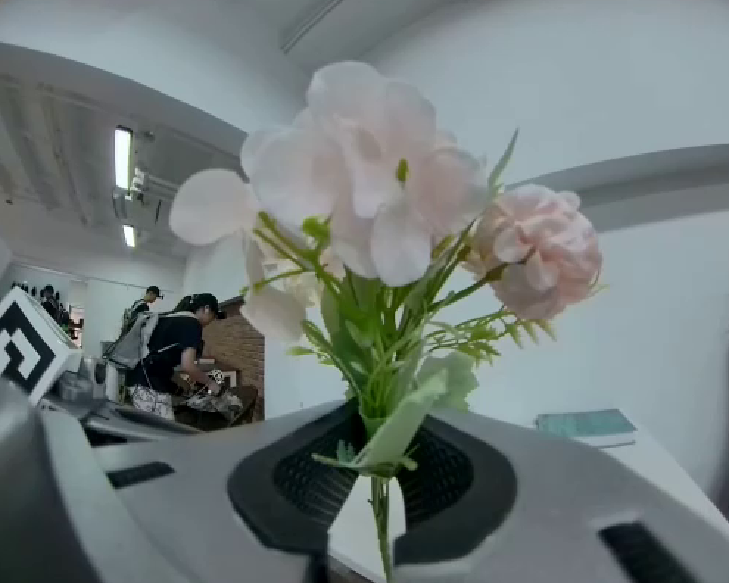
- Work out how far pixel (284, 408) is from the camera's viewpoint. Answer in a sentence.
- Pixel (284, 408) lies at roughly 104.3 cm from the camera.
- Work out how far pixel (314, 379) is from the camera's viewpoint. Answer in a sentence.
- Pixel (314, 379) lies at roughly 102.0 cm from the camera.
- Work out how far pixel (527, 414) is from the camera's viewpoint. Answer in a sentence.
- Pixel (527, 414) lies at roughly 55.2 cm from the camera.
